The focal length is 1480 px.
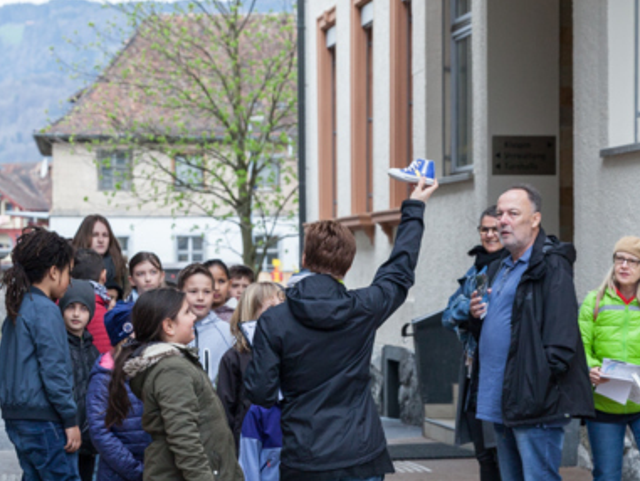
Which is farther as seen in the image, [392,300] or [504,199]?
[504,199]

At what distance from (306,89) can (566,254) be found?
15837mm

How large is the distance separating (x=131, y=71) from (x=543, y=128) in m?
18.5

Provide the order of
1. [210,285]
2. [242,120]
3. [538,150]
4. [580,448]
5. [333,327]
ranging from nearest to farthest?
[333,327] → [210,285] → [580,448] → [538,150] → [242,120]

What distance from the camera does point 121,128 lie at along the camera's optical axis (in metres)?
32.5

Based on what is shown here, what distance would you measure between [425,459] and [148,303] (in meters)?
7.39

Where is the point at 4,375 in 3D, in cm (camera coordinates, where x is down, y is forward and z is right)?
(65, 711, -152)

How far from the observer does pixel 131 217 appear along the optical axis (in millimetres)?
61228

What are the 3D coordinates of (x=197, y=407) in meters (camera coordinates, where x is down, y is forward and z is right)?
(0.64, 5.65, -0.47)

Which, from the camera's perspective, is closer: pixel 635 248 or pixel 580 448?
pixel 635 248

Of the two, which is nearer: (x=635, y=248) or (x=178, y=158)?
(x=635, y=248)

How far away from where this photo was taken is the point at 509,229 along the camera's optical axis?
7.33 metres

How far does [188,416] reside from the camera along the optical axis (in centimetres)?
558

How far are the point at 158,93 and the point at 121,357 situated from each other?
81.0 feet

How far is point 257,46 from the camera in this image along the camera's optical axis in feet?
99.8

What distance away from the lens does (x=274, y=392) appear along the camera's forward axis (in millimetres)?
5540

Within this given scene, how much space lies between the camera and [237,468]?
228 inches

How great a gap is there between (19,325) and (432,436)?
28.2ft

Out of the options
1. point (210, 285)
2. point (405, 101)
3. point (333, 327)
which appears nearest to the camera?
point (333, 327)

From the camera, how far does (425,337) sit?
1386 centimetres

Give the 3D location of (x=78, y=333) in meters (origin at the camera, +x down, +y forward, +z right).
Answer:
(0.49, 7.73, -1.27)

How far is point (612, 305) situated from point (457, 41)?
8.30 meters

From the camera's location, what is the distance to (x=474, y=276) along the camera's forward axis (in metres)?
8.13
